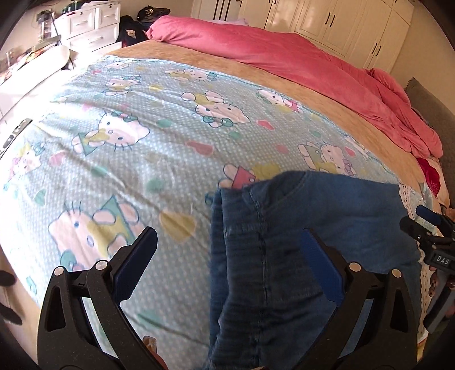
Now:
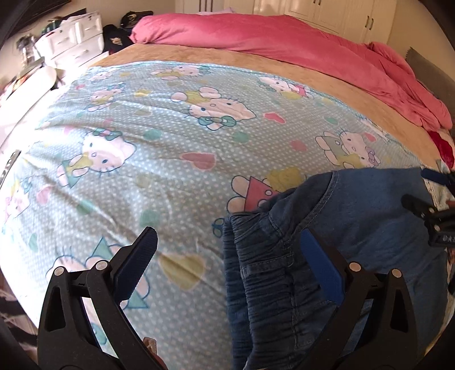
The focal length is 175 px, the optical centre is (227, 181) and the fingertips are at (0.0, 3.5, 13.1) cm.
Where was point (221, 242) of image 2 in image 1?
[211, 209]
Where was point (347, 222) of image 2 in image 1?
[316, 212]
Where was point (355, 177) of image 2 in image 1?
[328, 179]
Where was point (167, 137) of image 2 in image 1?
[176, 127]
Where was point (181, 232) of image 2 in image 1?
[180, 198]
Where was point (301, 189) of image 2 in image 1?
[277, 178]
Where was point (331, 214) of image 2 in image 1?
[301, 202]
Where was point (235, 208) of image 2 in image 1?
[224, 186]
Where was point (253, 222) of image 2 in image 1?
[237, 195]
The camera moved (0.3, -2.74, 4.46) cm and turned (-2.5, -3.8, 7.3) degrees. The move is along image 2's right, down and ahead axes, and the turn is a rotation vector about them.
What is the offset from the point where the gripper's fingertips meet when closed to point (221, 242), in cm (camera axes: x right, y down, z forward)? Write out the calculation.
Same point in image 1: (211, 209)
Lens distortion: small
With the camera's turn undone = (211, 209) rotated by (2.5, 3.8, -7.3) degrees = (226, 202)
Shift in y = 202 - 242 = -40 px
Pixels from centre = 202 - 181 = 21 px
Depth = (focal length * move down - pixels from centre * move ahead) / shift = (175 * (-2.74) - 21 * 4.46) / (-40) = (-479.5 - 93.66) / (-40) = -573.16 / (-40) = 14.3 cm
Right of the camera: about -0.5 cm
Down from the camera: about 5.2 cm
Offset = (right, down, depth) - fingertips = (-0.5, 5.2, 14.3) - (0.0, 3.5, 13.1) = (-0.5, 1.7, 1.2) cm
Between the fingers? no
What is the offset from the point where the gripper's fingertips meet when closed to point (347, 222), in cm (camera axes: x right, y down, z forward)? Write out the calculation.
Same point in image 1: (316, 212)
Lens distortion: too large to triangulate
Depth by eye: about 13.6 cm
Right of the camera: about 11.6 cm
Down from the camera: about 3.9 cm
Offset = (right, down, depth) - fingertips = (11.6, 3.9, 13.6) - (0.0, 3.5, 13.1) = (11.6, 0.4, 0.5) cm
Between the fingers? no
